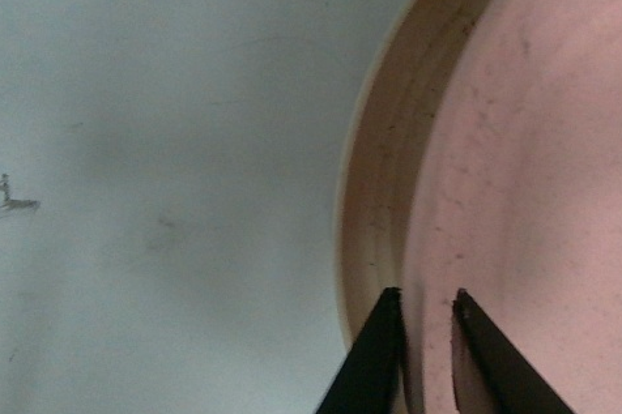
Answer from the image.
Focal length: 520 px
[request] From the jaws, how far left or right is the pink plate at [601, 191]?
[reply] 4.9 centimeters to the right.
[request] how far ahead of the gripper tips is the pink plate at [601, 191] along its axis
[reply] 3.3 centimeters.
